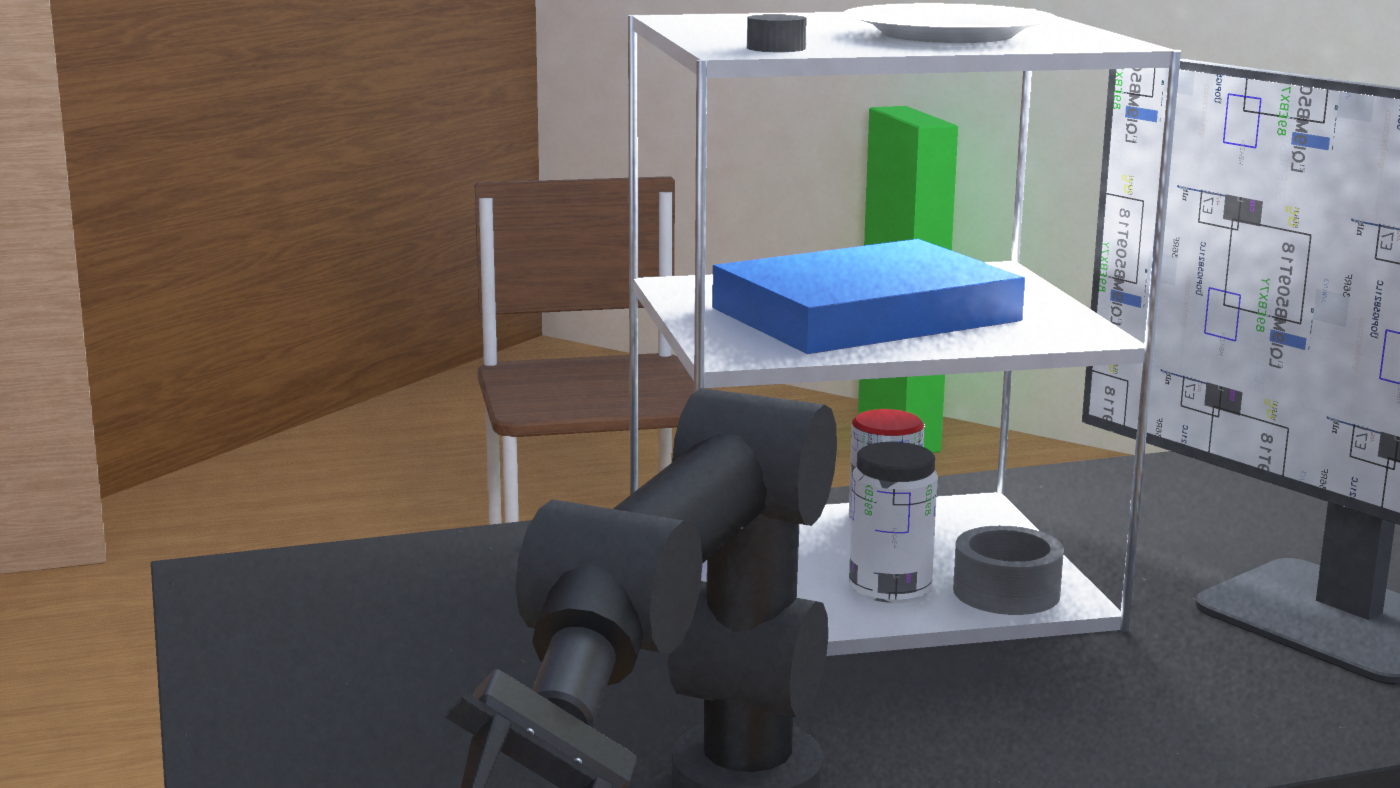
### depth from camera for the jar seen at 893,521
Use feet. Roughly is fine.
The distance from the camera to the jar seen at 893,521 is 5 feet.

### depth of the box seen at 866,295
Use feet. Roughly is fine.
From where the picture was taken, the box seen at 866,295 is about 5 feet away.

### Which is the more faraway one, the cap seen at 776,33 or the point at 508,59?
From the camera's viewpoint, the farther of the cap seen at 776,33 and the point at 508,59 is the point at 508,59.

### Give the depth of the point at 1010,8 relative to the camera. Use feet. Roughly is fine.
The camera is separated from the point at 1010,8 by 5 feet.

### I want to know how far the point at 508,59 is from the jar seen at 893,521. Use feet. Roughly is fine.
The vector from the point at 508,59 to the jar seen at 893,521 has a length of 13 feet.

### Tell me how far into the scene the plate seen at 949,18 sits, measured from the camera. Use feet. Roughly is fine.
The camera sees the plate seen at 949,18 at a depth of 5 feet.

